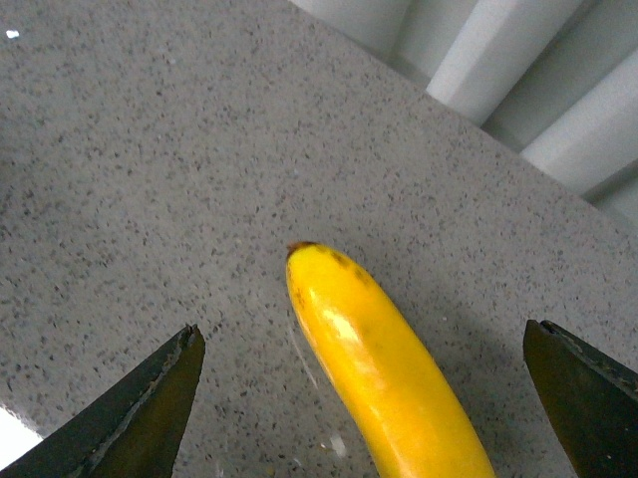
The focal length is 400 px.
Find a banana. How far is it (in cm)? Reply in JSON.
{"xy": [411, 418], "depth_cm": 13.3}
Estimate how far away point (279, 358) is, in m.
0.172
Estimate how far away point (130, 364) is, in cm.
16.2
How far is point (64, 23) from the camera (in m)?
0.229
